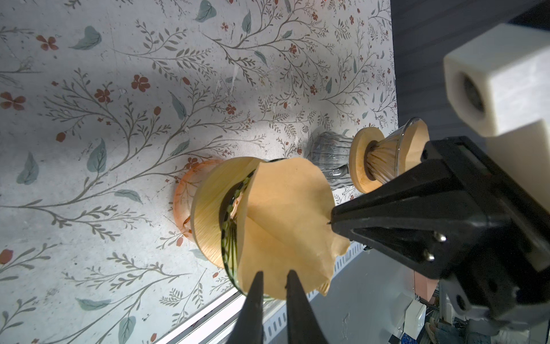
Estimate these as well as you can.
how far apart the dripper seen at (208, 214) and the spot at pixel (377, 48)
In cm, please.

58.0 cm

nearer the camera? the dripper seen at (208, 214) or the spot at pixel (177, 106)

The dripper seen at (208, 214)

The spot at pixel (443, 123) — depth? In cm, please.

58.1 cm

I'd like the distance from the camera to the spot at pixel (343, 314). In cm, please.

46.7 cm

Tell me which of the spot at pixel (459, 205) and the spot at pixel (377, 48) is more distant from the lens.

The spot at pixel (377, 48)

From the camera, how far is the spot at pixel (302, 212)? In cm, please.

15.8 cm

